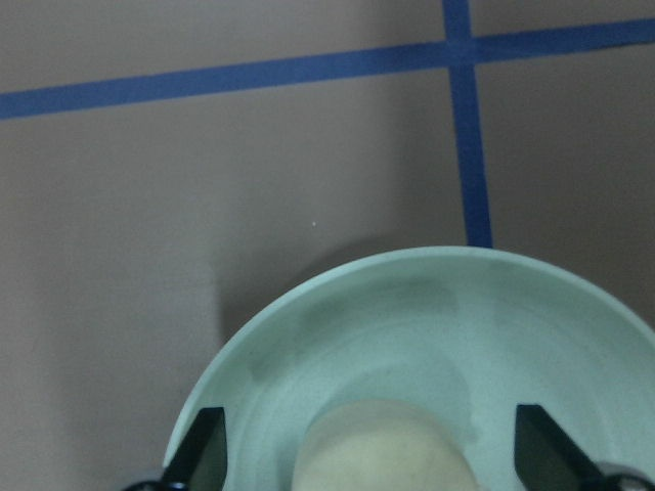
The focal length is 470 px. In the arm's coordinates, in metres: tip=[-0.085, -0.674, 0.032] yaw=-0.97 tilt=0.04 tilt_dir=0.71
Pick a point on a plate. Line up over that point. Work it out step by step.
Plate: pixel (465, 332)
Going straight down, the gripper lands at: (362, 389)
Error right in the picture ≈ 0.040 m
Error up in the picture ≈ 0.022 m
Picture right, in the arm's axes = (cos(yaw), sin(yaw)) = (cos(-0.97), sin(-0.97)) = (0.565, -0.825)
Picture up, in the arm's axes = (-sin(yaw), cos(yaw)) = (0.825, 0.565)
Move = error right × picture right + error up × picture up = 0.040 × (0.565, -0.825) + 0.022 × (0.825, 0.565) = (0.041, -0.021) m
Goal = tip + move = (-0.085, -0.674) + (0.041, -0.021) = (-0.044, -0.695) m
Length of the move = √(0.041² + (-0.021)²) = 0.046 m
Lined up already (within 0.02 m)? 0.046 ≥ 0.02, so no
